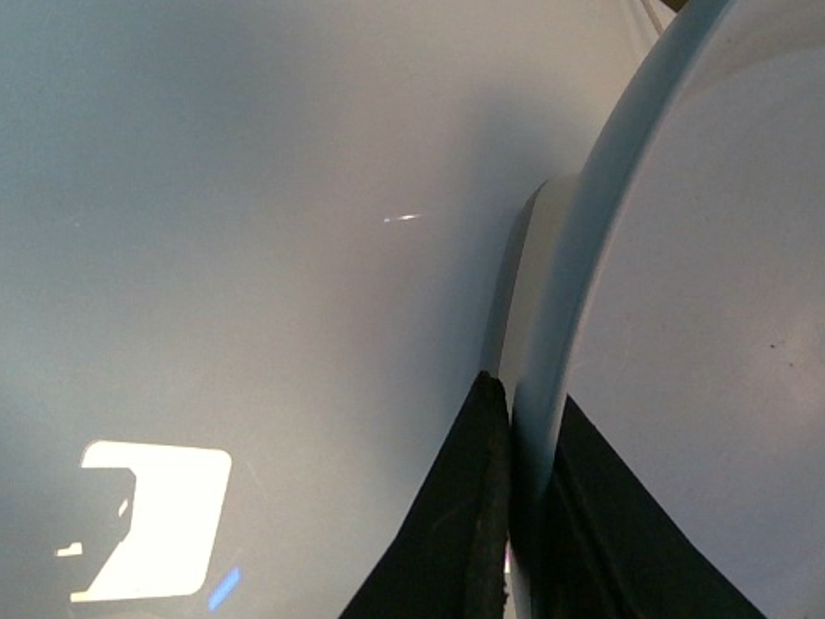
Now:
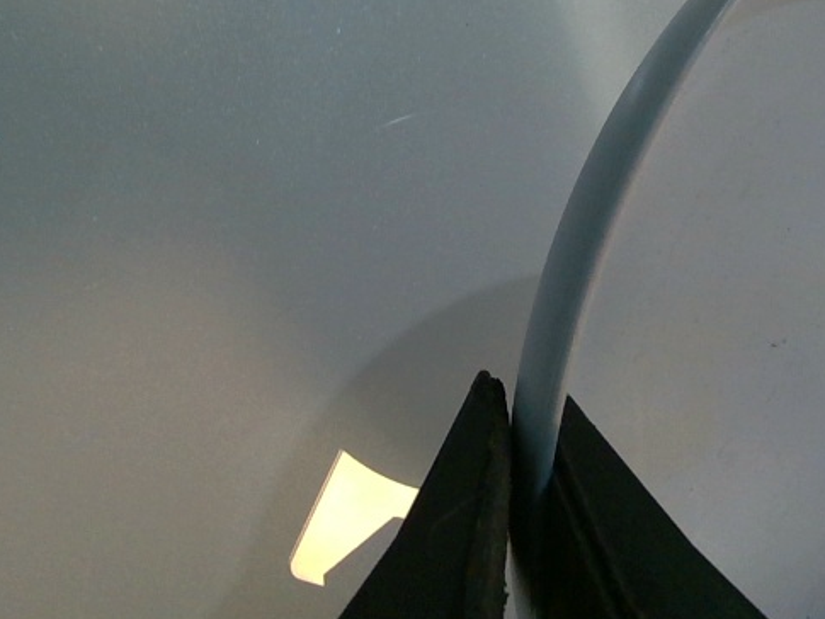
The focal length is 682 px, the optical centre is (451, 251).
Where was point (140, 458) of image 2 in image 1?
out of view
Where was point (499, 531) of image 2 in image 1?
on the gripper
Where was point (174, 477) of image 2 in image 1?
out of view
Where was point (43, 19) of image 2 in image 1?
out of view
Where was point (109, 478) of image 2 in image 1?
out of view
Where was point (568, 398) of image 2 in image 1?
on the gripper
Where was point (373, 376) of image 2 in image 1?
out of view
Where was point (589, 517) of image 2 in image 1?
on the gripper
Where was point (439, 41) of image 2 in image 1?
out of view
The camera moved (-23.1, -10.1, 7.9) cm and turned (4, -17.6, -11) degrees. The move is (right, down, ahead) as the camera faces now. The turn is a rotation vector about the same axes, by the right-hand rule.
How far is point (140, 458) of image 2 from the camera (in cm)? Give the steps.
In image 1: out of view, so can't triangulate
Depth by eye ≈ 19.5 cm
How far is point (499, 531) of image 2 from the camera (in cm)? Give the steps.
In image 1: it moves with the camera, so can't triangulate
Depth by eye ≈ 7.1 cm
